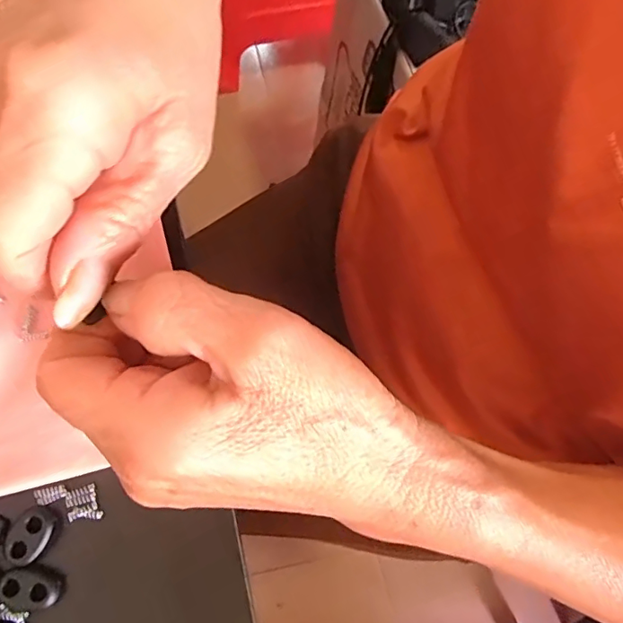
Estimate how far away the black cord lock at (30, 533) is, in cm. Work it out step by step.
Endpoints: (50, 509), (8, 562)
Actual size ≈ 2.5 cm
Size in pixels = sqrt((50 - 8)^2 + (562 - 509)^2) = 68 px
Focal length ≈ 510 px
Distance from the camera = focal length * actual size / size in pixels = 510 * 2.5 / 68 = 18.8 cm
